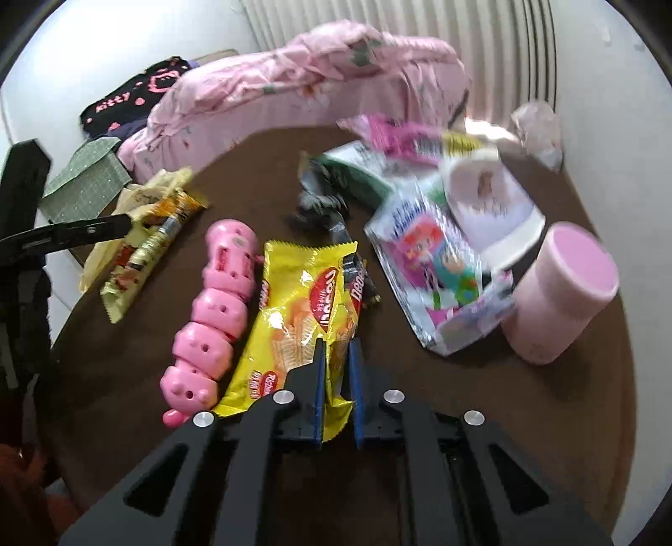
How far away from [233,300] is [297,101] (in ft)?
1.67

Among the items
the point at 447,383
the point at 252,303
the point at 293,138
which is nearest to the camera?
the point at 447,383

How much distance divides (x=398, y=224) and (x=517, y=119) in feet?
5.79

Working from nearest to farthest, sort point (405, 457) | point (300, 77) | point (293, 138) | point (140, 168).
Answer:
point (405, 457) < point (293, 138) < point (300, 77) < point (140, 168)

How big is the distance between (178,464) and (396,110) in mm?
544

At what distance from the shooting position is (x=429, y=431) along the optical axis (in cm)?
6.0

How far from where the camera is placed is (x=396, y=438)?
64 mm

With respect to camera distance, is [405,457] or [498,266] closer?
[405,457]

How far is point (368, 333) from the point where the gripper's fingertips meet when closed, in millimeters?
25

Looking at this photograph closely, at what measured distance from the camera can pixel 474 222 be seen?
147 millimetres

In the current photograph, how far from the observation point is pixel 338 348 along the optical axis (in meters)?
0.12

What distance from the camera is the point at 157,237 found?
201mm

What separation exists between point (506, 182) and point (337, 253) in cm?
15.1

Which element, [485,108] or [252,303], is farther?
[485,108]

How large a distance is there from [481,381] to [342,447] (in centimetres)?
8.0

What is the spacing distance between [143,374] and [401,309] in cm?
18.2

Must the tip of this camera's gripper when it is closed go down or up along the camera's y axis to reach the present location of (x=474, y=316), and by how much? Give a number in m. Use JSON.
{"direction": "up", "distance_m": 0.019}

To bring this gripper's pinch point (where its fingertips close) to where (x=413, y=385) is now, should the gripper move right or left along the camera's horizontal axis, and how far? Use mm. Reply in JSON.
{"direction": "right", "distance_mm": 38}

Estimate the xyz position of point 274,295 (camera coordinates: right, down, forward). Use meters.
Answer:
(-0.038, 0.008, 0.156)

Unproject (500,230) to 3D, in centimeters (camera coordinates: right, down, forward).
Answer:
(10.9, -3.5, 14.7)

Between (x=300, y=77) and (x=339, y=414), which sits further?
(x=300, y=77)

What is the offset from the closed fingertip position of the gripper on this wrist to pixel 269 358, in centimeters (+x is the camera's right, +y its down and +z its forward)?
(-3.7, 0.4, 0.2)

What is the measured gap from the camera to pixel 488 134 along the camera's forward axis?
1514 mm

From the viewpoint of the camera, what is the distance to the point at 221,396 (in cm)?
12.5

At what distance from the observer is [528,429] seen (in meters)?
0.09

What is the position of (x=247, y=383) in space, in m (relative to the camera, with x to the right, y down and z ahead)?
(-0.047, 0.054, 0.125)

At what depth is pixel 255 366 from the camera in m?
0.13
